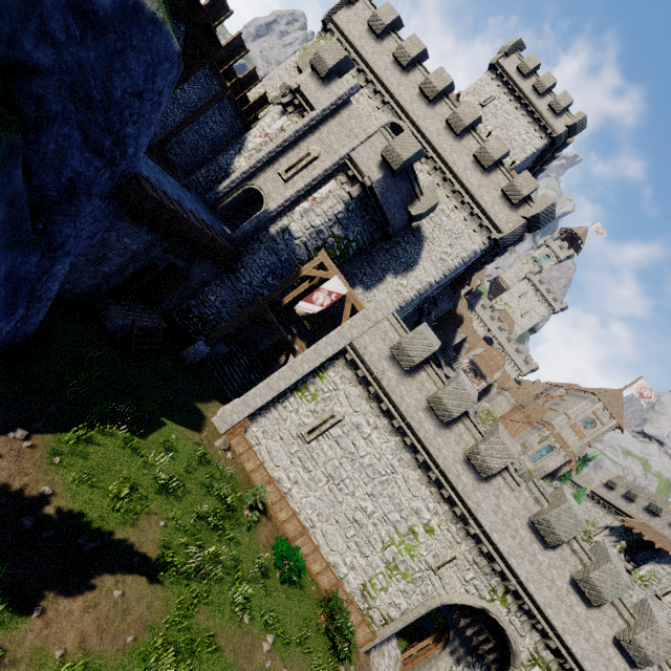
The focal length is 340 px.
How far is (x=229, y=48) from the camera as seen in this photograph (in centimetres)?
1736

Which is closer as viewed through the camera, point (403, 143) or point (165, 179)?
point (165, 179)

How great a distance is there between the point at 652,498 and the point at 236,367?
44.1 metres

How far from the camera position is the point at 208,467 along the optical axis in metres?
14.8

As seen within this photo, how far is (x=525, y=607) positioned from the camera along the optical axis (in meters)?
15.4

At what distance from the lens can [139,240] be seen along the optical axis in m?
13.4

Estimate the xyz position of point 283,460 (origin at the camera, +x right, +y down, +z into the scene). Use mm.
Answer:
(-2683, 6477, 17344)

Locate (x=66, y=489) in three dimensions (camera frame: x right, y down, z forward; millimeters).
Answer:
(-7302, 4170, 9109)

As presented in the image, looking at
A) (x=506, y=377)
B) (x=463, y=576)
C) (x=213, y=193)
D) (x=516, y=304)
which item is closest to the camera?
(x=463, y=576)

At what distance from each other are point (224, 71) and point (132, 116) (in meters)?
12.1

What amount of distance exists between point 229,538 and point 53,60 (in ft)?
50.7

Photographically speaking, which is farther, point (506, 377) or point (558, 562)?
point (506, 377)

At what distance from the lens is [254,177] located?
66.1 feet

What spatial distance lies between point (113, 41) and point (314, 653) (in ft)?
69.5

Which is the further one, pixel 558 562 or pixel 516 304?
pixel 516 304

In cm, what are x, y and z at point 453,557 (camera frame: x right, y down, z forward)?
(565, 1063, 1608)

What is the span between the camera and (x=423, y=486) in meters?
16.5

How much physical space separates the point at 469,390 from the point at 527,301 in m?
75.3

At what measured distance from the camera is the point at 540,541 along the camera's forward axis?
50.3 feet

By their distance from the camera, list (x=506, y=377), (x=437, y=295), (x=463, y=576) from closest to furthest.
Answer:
(x=463, y=576) < (x=437, y=295) < (x=506, y=377)

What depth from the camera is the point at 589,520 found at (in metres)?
37.3

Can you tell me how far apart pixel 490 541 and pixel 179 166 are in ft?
87.0

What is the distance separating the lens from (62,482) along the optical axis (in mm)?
9117
